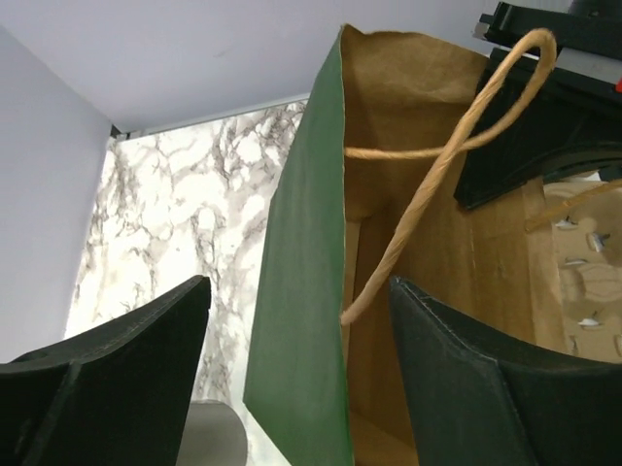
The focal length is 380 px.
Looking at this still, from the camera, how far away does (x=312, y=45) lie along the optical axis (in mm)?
556

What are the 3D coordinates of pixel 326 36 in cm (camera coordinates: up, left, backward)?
(28.9, -1.8, -54.3)

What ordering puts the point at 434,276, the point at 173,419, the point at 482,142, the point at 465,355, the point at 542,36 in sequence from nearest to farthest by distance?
1. the point at 465,355
2. the point at 173,419
3. the point at 542,36
4. the point at 482,142
5. the point at 434,276

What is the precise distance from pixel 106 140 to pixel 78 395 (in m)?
0.718

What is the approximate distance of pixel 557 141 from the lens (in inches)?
6.48

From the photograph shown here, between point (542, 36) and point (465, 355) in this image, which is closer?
point (465, 355)

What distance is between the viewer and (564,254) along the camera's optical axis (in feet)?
1.336

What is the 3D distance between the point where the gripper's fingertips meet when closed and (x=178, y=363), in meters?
0.052

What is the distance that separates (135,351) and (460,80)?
199mm

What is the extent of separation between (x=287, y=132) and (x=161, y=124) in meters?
0.275

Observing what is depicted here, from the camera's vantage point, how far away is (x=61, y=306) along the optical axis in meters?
0.543

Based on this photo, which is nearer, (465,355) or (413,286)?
(465,355)

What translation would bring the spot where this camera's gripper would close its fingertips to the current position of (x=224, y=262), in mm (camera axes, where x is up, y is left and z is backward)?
(-15, 113, -363)

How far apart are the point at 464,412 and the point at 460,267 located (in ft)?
0.566

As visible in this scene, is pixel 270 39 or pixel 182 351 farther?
pixel 270 39

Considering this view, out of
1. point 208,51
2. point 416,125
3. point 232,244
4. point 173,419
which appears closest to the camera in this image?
point 173,419

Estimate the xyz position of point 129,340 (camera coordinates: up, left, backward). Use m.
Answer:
(-0.024, 0.042, -0.087)

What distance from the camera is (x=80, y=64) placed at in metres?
0.574

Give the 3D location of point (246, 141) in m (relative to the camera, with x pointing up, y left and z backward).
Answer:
(0.149, 0.104, -0.586)

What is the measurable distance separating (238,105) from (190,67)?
9.4cm

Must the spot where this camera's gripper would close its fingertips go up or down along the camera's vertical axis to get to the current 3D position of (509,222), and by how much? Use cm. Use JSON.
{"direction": "up", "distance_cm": 2.7}

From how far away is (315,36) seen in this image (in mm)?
543

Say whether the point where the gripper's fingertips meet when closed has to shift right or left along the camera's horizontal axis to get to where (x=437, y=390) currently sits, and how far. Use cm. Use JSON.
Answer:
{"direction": "right", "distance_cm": 3.7}

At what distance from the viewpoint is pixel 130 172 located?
24.62 inches

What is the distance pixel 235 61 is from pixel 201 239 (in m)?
0.278

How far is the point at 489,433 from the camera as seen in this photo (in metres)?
0.068

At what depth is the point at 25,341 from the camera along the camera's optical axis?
0.485 meters
